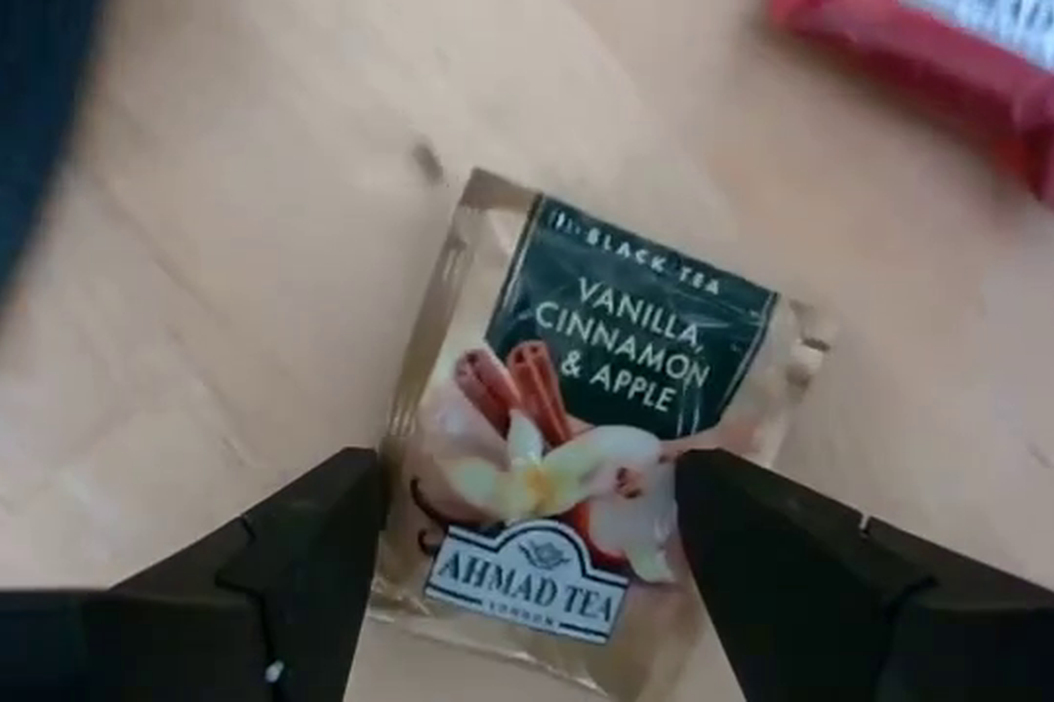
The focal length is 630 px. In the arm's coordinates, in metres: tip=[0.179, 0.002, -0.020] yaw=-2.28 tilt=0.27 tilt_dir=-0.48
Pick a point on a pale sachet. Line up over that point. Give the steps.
Pale sachet: pixel (592, 439)
Going straight down, the gripper lands at: (531, 463)
Offset right in the picture ≈ 0.009 m
Offset up in the picture ≈ 0.006 m
Picture right, in the arm's axes = (cos(yaw), sin(yaw)) = (cos(-2.28), sin(-2.28)) = (-0.651, -0.759)
Picture up, in the arm's axes = (-sin(yaw), cos(yaw)) = (0.759, -0.651)
Move = offset right · picture right + offset up · picture up = 0.009 · (-0.651, -0.759) + 0.006 · (0.759, -0.651) = (-0.001, -0.011) m
Goal = tip + move = (0.179, 0.002) + (-0.001, -0.011) = (0.178, -0.009) m
Distance to move = √((-0.001)² + (-0.011)²) = 0.011 m
Lined up already (within 0.02 m)? 0.011 < 0.02, so yes
